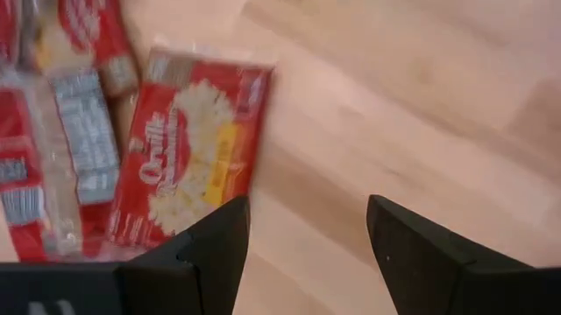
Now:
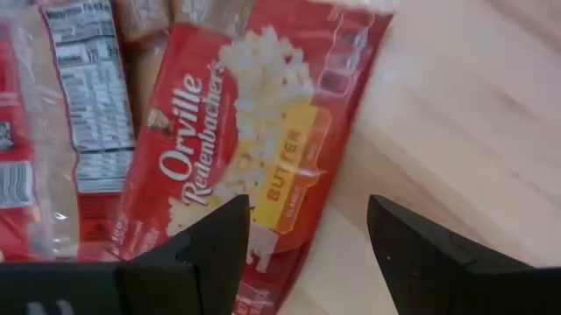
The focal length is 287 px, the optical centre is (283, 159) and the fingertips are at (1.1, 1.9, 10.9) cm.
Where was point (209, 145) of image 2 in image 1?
[172, 156]
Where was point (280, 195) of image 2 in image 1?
[220, 182]
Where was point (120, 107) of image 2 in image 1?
[108, 138]
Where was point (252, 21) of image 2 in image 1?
[192, 77]
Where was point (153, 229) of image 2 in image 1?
[139, 218]
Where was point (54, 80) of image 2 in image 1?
[58, 125]
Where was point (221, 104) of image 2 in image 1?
[177, 130]
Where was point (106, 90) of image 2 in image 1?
[97, 128]
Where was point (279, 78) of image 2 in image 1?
[212, 110]
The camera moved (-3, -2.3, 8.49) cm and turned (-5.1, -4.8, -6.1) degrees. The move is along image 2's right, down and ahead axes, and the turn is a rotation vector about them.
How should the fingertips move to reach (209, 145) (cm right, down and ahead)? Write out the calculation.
In image 1: (172, 156)
Lens distortion: small
With the camera's turn undone = (172, 156) rotated by (5.1, 4.8, 6.1) degrees = (200, 121)
Parallax in y = 121 - 145 = -24 px
Pixels from centre = 121 - 159 = -38 px
Depth = (focal length × move down - pixels from centre × move ahead) / parallax = (287 × (-2.3) - (-38) × 8.49) / (-24) = (-660.1 - (-322.62)) / (-24) = -337.48 / (-24) = 14.1 cm
Right of the camera = (x - centre x) × depth / focal length = (209 - 283) × 14.1 / 287 = -3.6 cm
Down from the camera = (y - centre y) × depth / focal length = (145 - 159) × 14.1 / 287 = -0.7 cm
From the fingertips = (right, down, depth) - fingertips = (-3.6, -0.7, 14.1) - (1.1, 1.9, 10.9) = (-4.7, -2.6, 3.2) cm
Is that point where the fingertips would close? no
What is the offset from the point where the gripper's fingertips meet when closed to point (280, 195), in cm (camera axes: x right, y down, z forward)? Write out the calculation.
In image 1: (220, 182)
Lens distortion: small
With the camera's turn undone = (220, 182) rotated by (5.1, 4.8, 6.1) degrees = (244, 151)
Parallax in y = 151 - 195 = -44 px
Pixels from centre = 151 - 159 = -8 px
Depth = (focal length × move down - pixels from centre × move ahead) / parallax = (287 × (-2.3) - (-8) × 8.49) / (-44) = (-660.1 - (-67.92)) / (-44) = -592.18 / (-44) = 13.5 cm
Right of the camera = (x - centre x) × depth / focal length = (280 - 283) × 13.5 / 287 = -0.1 cm
Down from the camera = (y - centre y) × depth / focal length = (195 - 159) × 13.5 / 287 = 1.7 cm
From the fingertips = (right, down, depth) - fingertips = (-0.1, 1.7, 13.5) - (1.1, 1.9, 10.9) = (-1.2, -0.2, 2.6) cm
Is that point where the fingertips would close? no
